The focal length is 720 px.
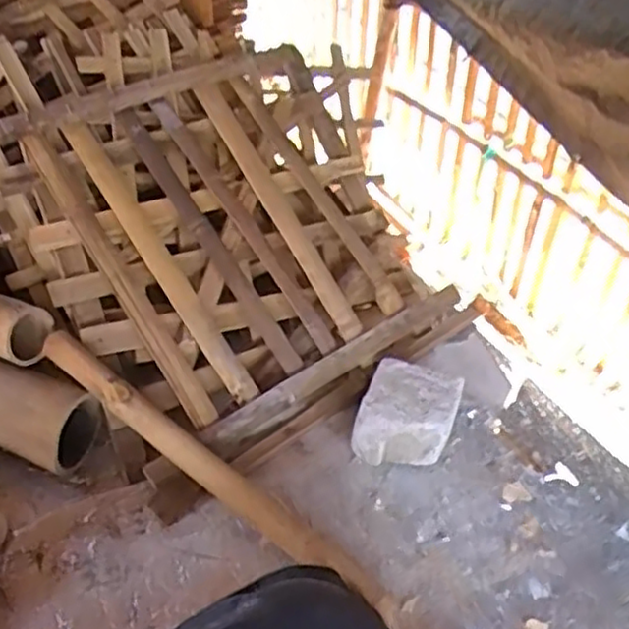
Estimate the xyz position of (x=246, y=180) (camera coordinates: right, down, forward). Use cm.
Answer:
(-10.1, -19.7, 106.8)

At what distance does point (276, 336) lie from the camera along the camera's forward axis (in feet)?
3.308

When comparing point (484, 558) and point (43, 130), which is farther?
point (43, 130)

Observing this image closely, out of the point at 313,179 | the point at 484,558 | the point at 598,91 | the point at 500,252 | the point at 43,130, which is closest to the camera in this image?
the point at 484,558

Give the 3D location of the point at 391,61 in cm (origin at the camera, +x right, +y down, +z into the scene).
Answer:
(23.9, -79.0, 230.3)

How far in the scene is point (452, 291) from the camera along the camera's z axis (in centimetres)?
108.2

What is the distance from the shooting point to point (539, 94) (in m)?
1.671

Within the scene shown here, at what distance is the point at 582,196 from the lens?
1.777m

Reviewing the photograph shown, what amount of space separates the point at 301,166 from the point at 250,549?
58.1 centimetres

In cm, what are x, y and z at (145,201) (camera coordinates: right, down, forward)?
(-24.0, -15.9, 102.4)

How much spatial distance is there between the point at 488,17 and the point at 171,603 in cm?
149.1

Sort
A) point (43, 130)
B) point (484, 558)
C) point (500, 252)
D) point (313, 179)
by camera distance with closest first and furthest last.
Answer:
point (484, 558)
point (43, 130)
point (313, 179)
point (500, 252)

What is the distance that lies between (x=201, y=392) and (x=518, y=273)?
1399 mm

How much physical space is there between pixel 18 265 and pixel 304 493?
0.522 meters

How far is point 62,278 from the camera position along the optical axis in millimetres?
955

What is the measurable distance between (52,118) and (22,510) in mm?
514

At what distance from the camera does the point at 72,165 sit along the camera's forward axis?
97.9 centimetres

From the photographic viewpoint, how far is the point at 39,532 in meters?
0.825

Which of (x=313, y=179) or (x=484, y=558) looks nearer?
(x=484, y=558)

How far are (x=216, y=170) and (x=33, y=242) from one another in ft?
0.942

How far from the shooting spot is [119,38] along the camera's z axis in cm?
117.1

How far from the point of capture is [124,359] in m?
0.944

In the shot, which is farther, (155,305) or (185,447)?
(155,305)
